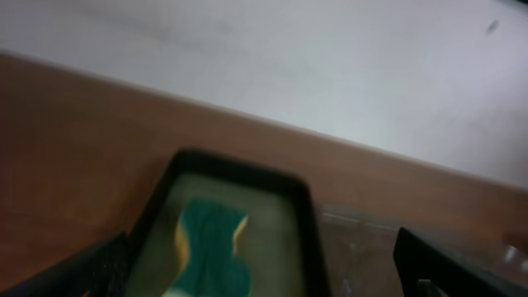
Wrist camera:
With the gripper as reference, the green-and-yellow sponge at (x=213, y=273) sits to the left.
The along-axis distance from the fingertips to the green-and-yellow sponge at (x=213, y=273) works out to 3 inches.
